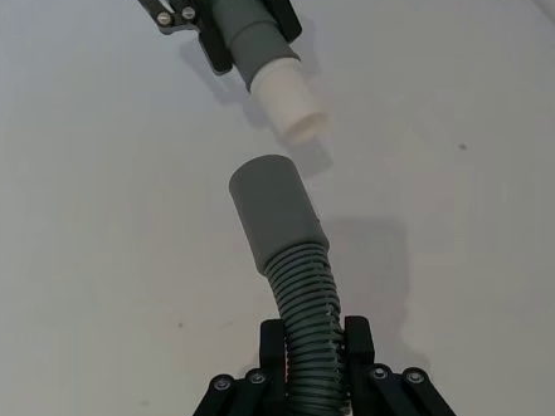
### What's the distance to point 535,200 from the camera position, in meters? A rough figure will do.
The depth is 0.33 meters.

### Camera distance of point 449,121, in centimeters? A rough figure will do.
Roughly 35 centimeters from the viewpoint.

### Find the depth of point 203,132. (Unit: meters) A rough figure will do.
Looks like 0.32 meters.

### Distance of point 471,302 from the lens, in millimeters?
Roughly 282 millimeters from the viewpoint.

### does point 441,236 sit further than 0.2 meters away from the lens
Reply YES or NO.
YES.

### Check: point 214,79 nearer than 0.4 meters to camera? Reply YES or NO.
YES.

